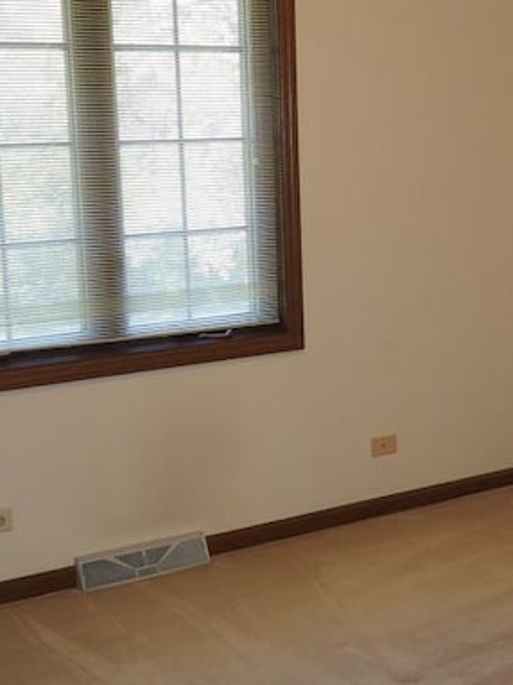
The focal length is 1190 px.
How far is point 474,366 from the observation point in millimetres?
5019

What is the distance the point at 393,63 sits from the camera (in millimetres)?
4625

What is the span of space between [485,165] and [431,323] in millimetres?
702

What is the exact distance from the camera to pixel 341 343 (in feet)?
15.3

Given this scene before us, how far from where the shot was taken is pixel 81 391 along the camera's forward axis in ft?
13.7

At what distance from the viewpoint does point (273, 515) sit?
15.1 feet

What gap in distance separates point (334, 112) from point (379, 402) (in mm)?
1165

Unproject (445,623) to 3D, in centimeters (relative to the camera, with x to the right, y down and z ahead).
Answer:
(61, 91, 379)

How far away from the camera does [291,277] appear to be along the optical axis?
4504mm

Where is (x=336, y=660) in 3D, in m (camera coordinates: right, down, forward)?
(0.24, 0.97, 3.58)

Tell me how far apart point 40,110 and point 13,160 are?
0.19 metres

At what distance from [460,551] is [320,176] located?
1.51 metres

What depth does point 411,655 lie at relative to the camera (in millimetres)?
3576

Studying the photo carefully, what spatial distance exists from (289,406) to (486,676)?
1.49m

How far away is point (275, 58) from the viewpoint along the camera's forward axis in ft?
14.5

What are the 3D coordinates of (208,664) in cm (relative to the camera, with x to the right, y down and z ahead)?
(-14, 98, 361)

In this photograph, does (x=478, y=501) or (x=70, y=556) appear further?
(x=478, y=501)

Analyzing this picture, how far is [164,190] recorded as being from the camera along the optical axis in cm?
432

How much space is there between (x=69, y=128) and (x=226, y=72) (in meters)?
0.64
